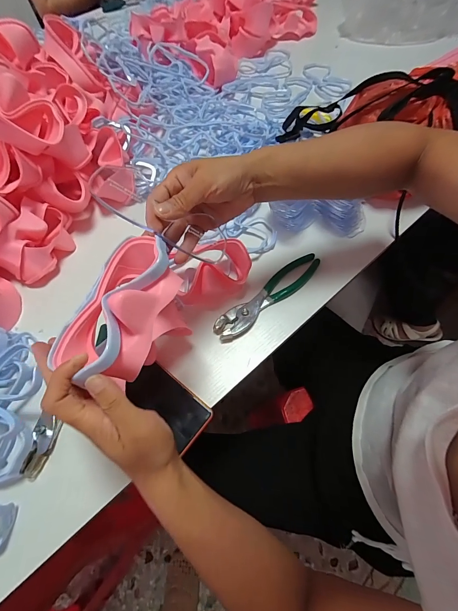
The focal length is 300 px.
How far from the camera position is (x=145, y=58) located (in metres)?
0.70

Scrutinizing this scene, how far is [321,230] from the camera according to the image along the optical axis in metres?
0.51

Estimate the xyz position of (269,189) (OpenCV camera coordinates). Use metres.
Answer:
(0.045, -0.127, 0.325)

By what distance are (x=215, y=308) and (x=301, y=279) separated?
0.14 metres

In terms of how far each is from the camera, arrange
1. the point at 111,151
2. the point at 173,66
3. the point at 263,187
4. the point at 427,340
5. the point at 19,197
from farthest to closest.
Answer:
1. the point at 427,340
2. the point at 173,66
3. the point at 111,151
4. the point at 19,197
5. the point at 263,187

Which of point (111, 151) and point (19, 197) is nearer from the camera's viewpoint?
point (19, 197)

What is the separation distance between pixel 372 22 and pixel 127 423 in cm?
108.5

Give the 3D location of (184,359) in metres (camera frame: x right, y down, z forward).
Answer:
(-0.062, 0.075, 0.417)

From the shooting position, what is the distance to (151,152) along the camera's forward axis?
0.64 metres

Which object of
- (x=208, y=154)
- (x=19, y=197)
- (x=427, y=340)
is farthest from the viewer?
(x=427, y=340)

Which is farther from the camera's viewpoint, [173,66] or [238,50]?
[238,50]

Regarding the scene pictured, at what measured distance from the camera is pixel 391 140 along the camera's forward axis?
1.030 feet

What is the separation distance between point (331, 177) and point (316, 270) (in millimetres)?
172

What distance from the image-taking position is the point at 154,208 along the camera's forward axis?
28.6cm

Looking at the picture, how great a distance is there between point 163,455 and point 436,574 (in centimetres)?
20.9

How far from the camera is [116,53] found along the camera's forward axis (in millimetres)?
656

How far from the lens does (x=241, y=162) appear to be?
11.73 inches

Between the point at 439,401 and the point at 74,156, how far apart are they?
1.988ft

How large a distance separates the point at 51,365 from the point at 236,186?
0.23m

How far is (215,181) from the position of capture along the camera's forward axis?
28.4 centimetres

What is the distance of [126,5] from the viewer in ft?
3.23

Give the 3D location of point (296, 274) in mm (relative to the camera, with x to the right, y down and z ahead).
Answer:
(107, -49, 468)

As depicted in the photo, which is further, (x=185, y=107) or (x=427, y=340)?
(x=427, y=340)
